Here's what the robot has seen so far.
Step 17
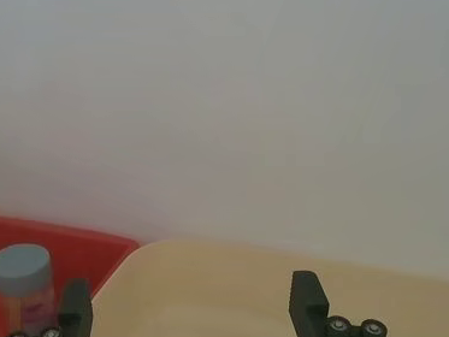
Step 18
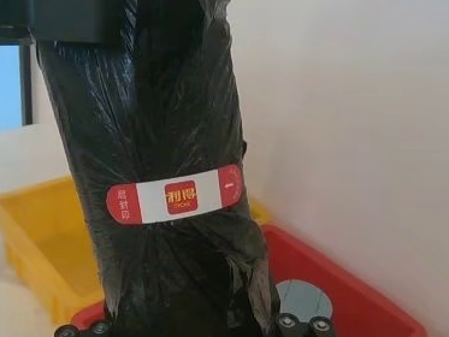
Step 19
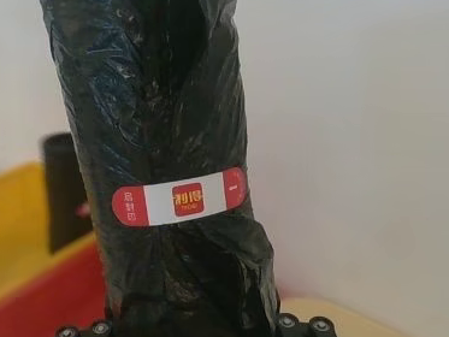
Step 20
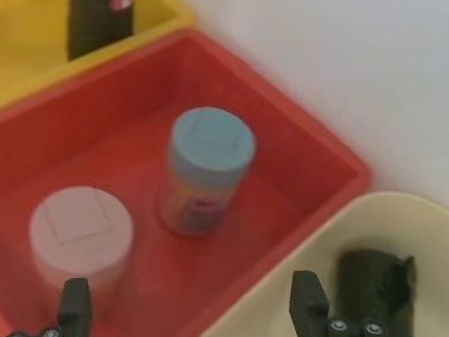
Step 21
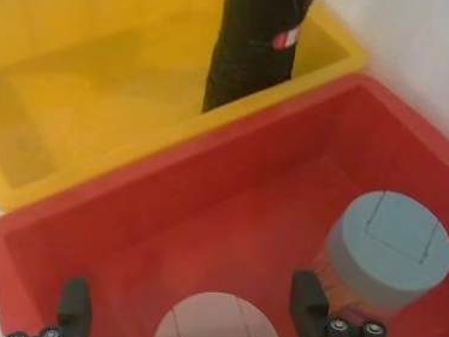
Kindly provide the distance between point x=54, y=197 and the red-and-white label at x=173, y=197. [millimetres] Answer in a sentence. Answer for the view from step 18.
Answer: A straight line from point x=54, y=197 to the red-and-white label at x=173, y=197 would be 415 millimeters long.
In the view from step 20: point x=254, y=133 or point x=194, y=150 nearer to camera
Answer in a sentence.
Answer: Between point x=254, y=133 and point x=194, y=150, the lens is nearest to point x=194, y=150.
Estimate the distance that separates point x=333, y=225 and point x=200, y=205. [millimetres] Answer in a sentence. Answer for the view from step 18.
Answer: Going straight from point x=333, y=225 to point x=200, y=205 covers 377 millimeters.
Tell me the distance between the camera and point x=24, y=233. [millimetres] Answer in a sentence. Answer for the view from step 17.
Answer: Seen from the camera, point x=24, y=233 lies at a depth of 451 millimeters.
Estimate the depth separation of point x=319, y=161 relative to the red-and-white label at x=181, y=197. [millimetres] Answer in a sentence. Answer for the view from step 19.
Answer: Behind the red-and-white label at x=181, y=197, at a greater camera distance, sits point x=319, y=161, by 293 millimeters.
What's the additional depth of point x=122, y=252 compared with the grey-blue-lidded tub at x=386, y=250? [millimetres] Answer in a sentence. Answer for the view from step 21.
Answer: With the grey-blue-lidded tub at x=386, y=250 set to zero depth, point x=122, y=252 sits at 62 millimeters.
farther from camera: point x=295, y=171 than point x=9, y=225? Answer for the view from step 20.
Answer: yes
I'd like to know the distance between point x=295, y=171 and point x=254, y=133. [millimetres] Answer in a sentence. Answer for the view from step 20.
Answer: The distance of point x=295, y=171 from point x=254, y=133 is about 41 millimeters.
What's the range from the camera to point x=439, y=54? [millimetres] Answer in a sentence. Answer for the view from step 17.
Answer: From the look of it, point x=439, y=54 is 349 millimeters from the camera.
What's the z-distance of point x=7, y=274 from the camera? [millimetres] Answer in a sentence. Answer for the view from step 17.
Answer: From the look of it, point x=7, y=274 is 353 millimeters from the camera.
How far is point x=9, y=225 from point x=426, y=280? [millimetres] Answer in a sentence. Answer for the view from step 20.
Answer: In the real scene, point x=9, y=225 and point x=426, y=280 are separated by 274 millimeters, point to point.
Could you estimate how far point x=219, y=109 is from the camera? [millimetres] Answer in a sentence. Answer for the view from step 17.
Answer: The distance from the camera to point x=219, y=109 is 406 millimeters.
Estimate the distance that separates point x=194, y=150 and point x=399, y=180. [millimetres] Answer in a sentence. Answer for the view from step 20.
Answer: The direct distance between point x=194, y=150 and point x=399, y=180 works out to 149 millimeters.
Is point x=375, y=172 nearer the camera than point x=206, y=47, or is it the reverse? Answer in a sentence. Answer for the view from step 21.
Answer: Comparing how far point x=375, y=172 and point x=206, y=47 are from the camera, the nearer is point x=375, y=172.
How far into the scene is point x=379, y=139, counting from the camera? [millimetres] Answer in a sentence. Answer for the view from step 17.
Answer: The distance from the camera to point x=379, y=139 is 383 millimeters.
